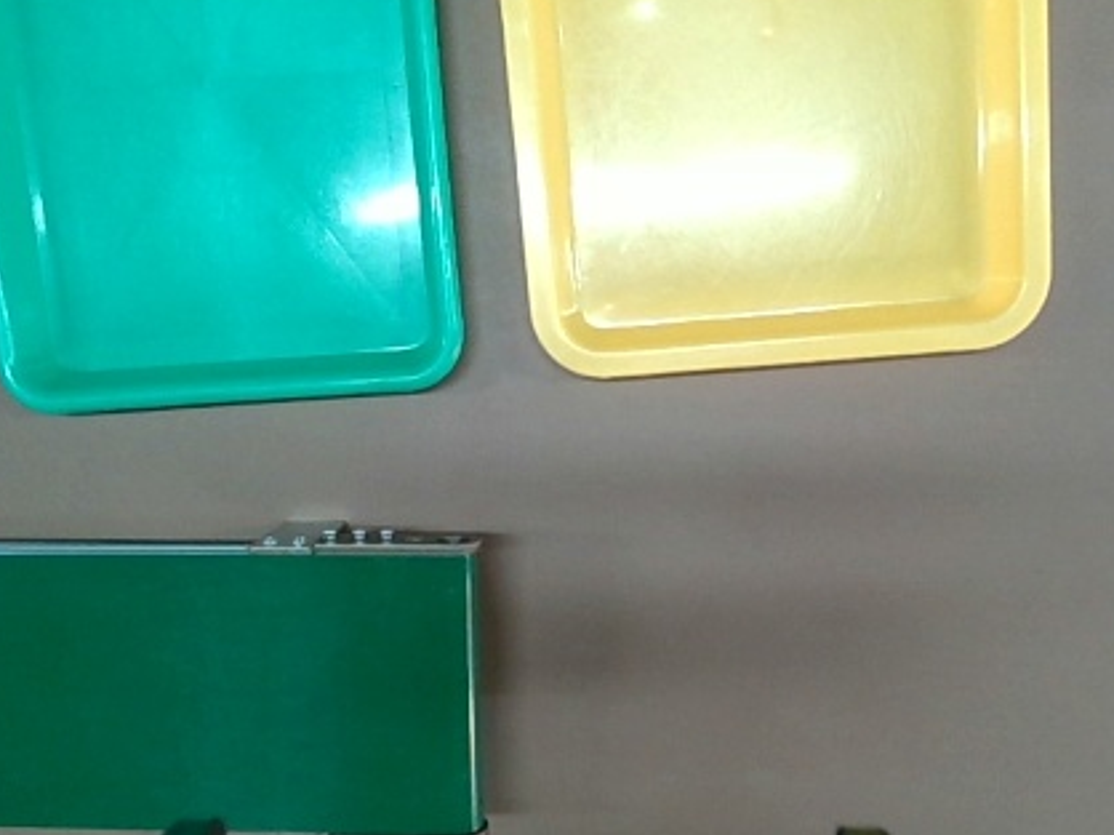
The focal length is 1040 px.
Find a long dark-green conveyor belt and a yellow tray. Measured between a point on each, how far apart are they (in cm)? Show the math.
Long dark-green conveyor belt: pixel (113, 678), depth ≈ 52.3 cm
Yellow tray: pixel (763, 97), depth ≈ 53.4 cm
Gap in the image plane ≈ 44.8 cm
Depth gap = 53.4 − 52.3 = 1.1 cm
Straight-line distance = √(gap in the image plane² + depth gap²) = √(44.8² + 1.1²) = 44.8 cm
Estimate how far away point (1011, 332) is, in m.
0.53
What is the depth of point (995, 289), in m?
0.54
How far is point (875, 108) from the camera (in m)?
0.53
